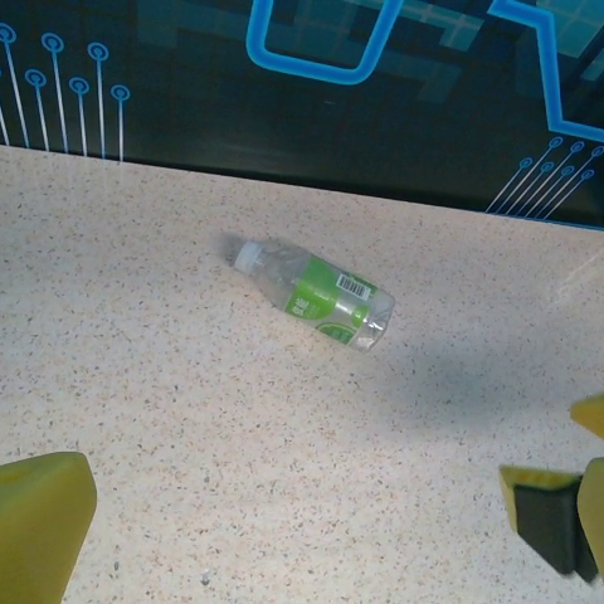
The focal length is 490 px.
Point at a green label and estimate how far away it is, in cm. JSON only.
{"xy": [330, 298], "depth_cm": 46.4}
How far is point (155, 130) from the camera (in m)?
0.521
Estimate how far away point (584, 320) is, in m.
0.649
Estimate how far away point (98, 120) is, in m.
0.500
